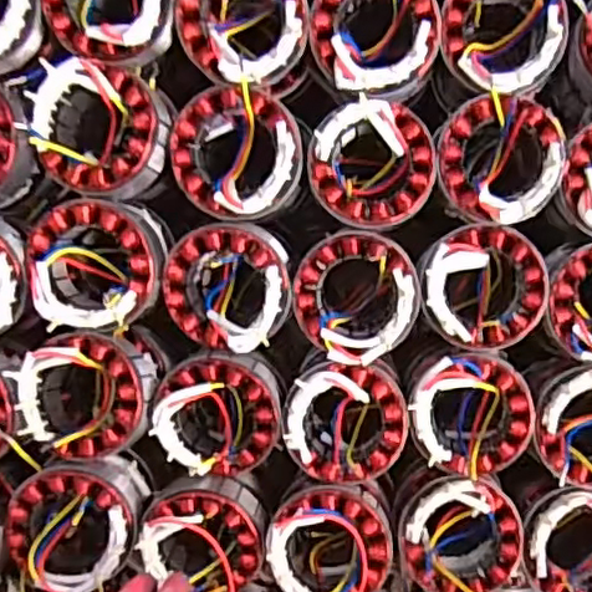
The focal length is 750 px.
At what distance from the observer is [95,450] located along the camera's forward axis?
0.520m

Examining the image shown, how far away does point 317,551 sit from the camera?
0.556 m

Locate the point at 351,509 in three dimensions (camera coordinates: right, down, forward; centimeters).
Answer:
(3.9, 14.9, 50.7)

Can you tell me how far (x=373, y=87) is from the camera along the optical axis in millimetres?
509

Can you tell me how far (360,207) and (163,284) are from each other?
146mm

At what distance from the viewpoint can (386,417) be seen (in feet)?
1.689

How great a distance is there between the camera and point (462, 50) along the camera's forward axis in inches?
20.58

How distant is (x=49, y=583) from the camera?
19.89 inches

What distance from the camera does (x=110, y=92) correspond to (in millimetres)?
516

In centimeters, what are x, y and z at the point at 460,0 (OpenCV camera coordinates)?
(11.5, -20.1, 52.1)

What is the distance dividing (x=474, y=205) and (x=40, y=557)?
38.3cm

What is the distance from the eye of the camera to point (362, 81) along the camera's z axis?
0.505 meters

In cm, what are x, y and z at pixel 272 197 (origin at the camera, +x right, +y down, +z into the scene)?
(-1.3, -6.4, 50.8)

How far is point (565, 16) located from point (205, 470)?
400 mm

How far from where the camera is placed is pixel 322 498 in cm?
51.2

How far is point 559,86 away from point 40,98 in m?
0.377
